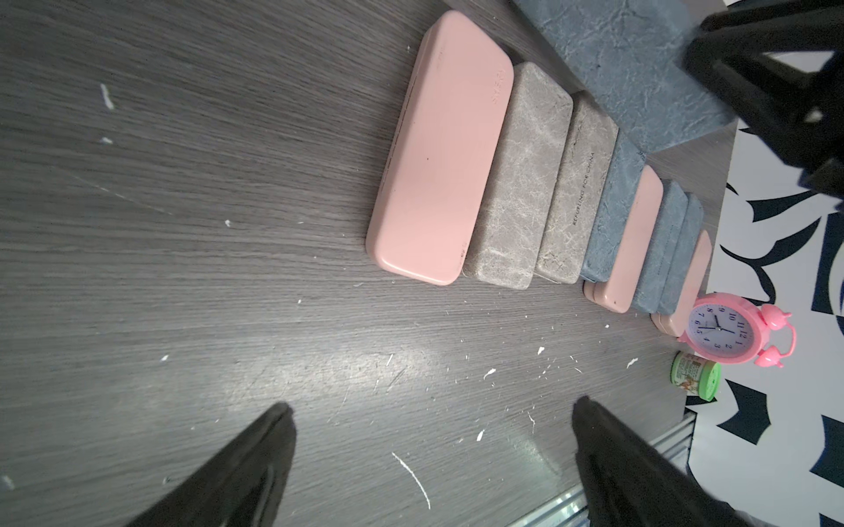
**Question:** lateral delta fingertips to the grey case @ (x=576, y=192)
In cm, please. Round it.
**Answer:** 13 cm to the right

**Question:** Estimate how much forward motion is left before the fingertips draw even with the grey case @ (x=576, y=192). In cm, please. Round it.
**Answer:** approximately 20 cm

